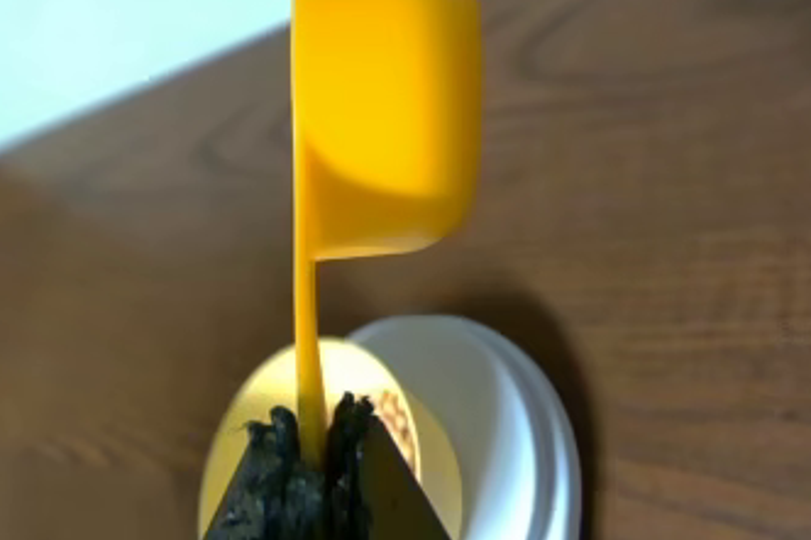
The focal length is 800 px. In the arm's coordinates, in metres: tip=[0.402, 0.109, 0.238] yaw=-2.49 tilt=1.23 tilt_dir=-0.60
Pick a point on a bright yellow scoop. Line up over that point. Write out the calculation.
Bright yellow scoop: pixel (384, 50)
Going straight down, the gripper lands: below the image
Gap right in the image ≈ 0.023 m
Gap up in the image ≈ 0.057 m
Image right, in the arm's axes = (cos(yaw), sin(yaw)) = (cos(-2.49), sin(-2.49)) = (-0.795, -0.606)
Image up, in the arm's axes = (-sin(yaw), cos(yaw)) = (0.606, -0.795)
Move = gap right × image right + gap up × image up = 0.023 × (-0.795, -0.606) + 0.057 × (0.606, -0.795) = (0.016, -0.059) m
New position = tip + move = (0.402, 0.109) + (0.016, -0.059) = (0.418, 0.050) m
Distance to move = √(0.016² + (-0.059)²) = 0.061 m
Lined up before the move (within 0.02 m)? 0.061 ≥ 0.02, so no
